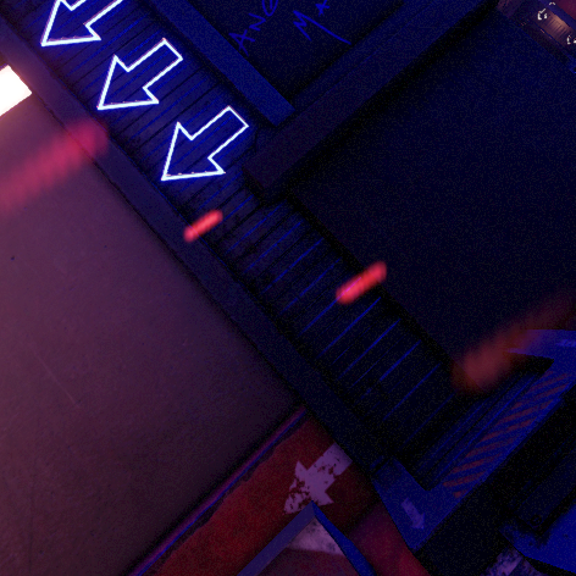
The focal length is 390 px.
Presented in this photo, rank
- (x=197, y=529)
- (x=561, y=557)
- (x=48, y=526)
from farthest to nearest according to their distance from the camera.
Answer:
1. (x=48, y=526)
2. (x=197, y=529)
3. (x=561, y=557)

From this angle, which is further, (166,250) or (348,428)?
(166,250)

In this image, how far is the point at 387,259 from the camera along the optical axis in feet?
15.8

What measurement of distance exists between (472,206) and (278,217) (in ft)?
8.01

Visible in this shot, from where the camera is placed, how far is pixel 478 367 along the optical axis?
15.6 feet

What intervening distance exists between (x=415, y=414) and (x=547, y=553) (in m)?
2.17

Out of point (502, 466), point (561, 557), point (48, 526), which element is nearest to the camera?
point (561, 557)

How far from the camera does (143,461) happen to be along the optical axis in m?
5.35

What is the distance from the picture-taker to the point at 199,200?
5182 mm

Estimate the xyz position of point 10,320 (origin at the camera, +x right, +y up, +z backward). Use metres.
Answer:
(-3.94, -0.44, -5.43)

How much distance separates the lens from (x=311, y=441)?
16.3 feet

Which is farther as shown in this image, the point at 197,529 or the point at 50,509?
the point at 50,509

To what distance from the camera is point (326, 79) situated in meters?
5.21

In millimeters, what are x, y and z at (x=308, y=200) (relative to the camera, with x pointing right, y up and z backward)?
(245, 1119, -4846)

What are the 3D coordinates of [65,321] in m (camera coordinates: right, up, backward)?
(-3.17, -0.45, -5.47)

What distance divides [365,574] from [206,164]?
478 centimetres

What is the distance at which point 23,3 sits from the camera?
533 cm

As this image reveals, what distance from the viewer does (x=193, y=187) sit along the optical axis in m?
5.19

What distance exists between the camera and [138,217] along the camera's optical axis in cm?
571

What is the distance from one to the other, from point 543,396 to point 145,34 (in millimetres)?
6613

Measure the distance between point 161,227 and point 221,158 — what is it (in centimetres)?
129

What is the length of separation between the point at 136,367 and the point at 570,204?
6.04 metres

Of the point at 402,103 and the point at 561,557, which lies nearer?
the point at 561,557
